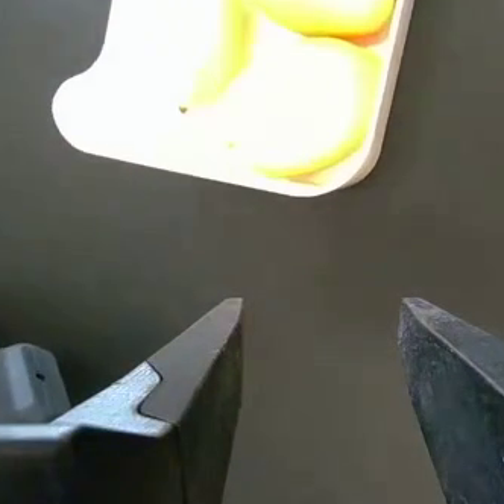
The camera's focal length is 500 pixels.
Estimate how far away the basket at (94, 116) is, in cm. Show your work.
Physical span ≈ 13.8 cm
Opposite edges: (106, 34), (394, 91)
Span in the image = sqrt((394 - 106)^2 + (91 - 34)^2) = 294 px
Distance = focal length * physical span / span in the image = 500 * 13.8 / 294 = 23.5 cm
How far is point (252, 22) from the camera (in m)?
0.239
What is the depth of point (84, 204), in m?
0.302
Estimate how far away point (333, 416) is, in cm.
26.3
